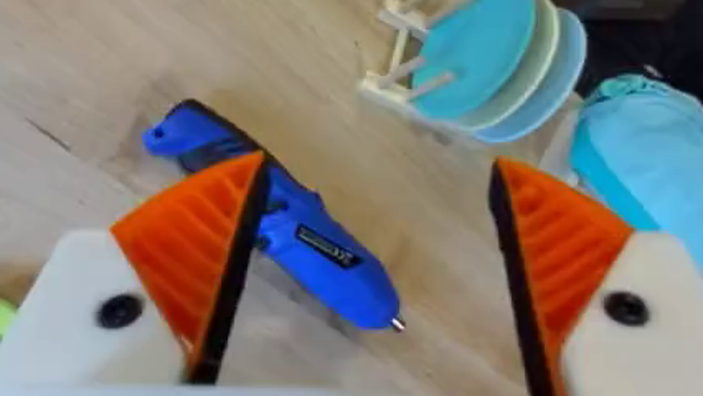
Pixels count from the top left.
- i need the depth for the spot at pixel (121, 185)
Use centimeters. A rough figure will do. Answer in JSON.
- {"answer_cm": 38}
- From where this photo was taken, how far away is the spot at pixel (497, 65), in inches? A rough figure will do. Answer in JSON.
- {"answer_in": 16}
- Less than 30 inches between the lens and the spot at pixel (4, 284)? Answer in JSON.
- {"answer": true}
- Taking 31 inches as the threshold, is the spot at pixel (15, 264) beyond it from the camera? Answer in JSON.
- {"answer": false}
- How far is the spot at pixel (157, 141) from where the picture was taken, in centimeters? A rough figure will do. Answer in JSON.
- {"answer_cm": 37}
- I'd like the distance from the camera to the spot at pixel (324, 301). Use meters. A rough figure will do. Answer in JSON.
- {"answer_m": 0.40}
